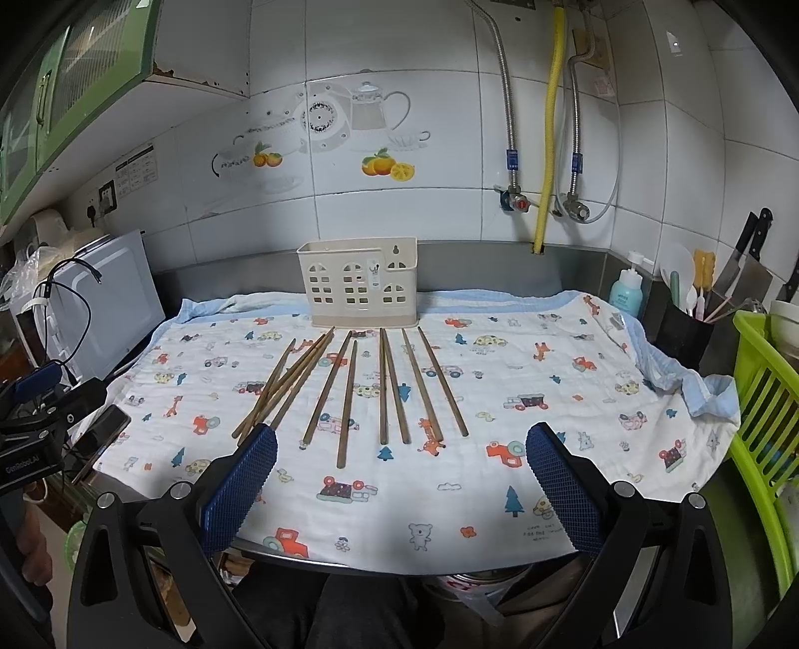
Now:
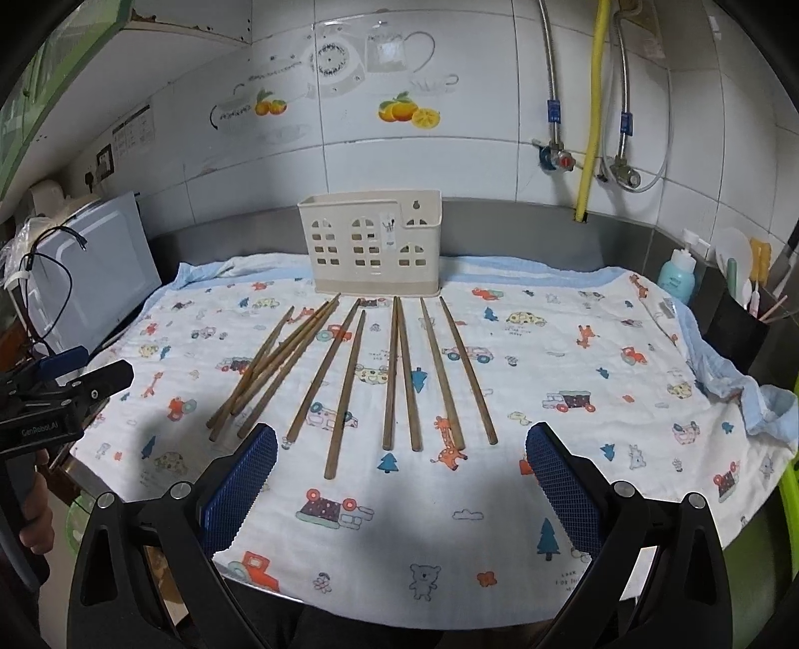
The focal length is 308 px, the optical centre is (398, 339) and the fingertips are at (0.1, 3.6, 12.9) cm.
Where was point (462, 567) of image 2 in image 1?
[448, 524]
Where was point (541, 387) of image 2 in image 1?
[503, 392]
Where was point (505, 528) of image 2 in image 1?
[479, 495]
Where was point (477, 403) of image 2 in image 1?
[451, 407]
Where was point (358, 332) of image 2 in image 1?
[353, 358]
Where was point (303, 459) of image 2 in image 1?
[318, 455]
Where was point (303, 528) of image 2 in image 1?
[323, 505]
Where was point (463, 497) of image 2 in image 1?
[444, 475]
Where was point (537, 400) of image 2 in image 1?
[499, 402]
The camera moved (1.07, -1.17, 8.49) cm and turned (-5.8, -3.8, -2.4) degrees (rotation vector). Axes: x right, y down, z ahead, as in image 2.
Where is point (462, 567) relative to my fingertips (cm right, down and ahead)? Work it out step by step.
In image 1: (448, 524)
Lens distortion: too large to triangulate
Depth by eye ≈ 16.2 cm
Right of the camera ≈ 4.3 cm
Down from the camera ≈ 15.3 cm
From the fingertips = (right, down, depth) - fingertips = (4.3, 15.3, 16.2) - (0.1, 3.6, 12.9) = (4.2, 11.7, 3.3) cm
Between the fingers? no
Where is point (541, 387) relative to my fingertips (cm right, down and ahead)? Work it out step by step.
In image 1: (503, 392)
Lens distortion: small
With the camera's turn undone = (503, 392) rotated by (5.8, 3.8, 2.4) degrees = (523, 366)
Parallax in y = 366 - 387 = -21 px
Pixels from centre = 366 - 339 = 27 px
Depth = (focal length * move down - pixels from centre * move ahead) / parallax = (308 * (-1.17) - 27 * 8.49) / (-21) = (-360.36 - 229.23) / (-21) = -589.59 / (-21) = 28.1 cm
Right of the camera ≈ 14.3 cm
Down from the camera ≈ 4.7 cm
From the fingertips = (right, down, depth) - fingertips = (14.3, 4.7, 28.1) - (0.1, 3.6, 12.9) = (14.2, 1.1, 15.2) cm
Between the fingers? no
